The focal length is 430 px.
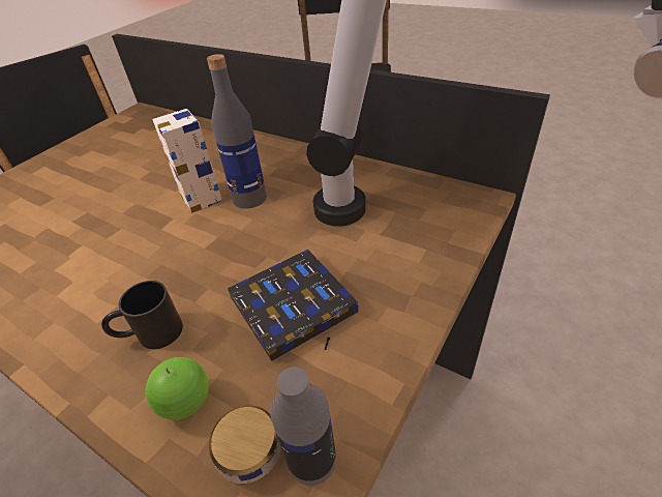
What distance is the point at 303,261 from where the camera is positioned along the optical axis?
75.5 centimetres

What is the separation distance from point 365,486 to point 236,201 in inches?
23.98

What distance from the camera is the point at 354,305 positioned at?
680 millimetres

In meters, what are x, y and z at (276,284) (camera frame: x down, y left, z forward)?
(0.059, 0.091, 0.719)

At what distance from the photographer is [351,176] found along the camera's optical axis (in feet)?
2.685

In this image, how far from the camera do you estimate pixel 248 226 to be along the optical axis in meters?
0.879

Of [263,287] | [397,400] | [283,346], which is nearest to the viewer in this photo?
[397,400]

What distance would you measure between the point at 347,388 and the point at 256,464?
158mm

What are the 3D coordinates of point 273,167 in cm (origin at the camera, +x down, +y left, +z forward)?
(-19.5, 13.9, 103.9)

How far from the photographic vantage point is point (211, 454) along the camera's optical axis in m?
0.512

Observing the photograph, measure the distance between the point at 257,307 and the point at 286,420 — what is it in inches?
11.18

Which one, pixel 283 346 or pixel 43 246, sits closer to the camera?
pixel 283 346

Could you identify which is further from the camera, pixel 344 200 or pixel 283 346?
pixel 344 200

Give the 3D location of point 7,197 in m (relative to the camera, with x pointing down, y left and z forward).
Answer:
(-0.124, 0.781, 1.028)

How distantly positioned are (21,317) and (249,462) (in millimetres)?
519

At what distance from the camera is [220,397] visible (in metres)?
0.602

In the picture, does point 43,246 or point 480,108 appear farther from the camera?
point 43,246

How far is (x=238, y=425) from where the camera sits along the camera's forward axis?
534mm

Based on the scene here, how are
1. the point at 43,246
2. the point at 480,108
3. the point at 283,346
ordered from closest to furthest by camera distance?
the point at 283,346
the point at 480,108
the point at 43,246

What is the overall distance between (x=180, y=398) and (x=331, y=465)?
203mm

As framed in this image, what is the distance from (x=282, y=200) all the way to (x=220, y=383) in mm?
439

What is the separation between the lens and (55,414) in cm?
59.9

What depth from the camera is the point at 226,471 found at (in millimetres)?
497
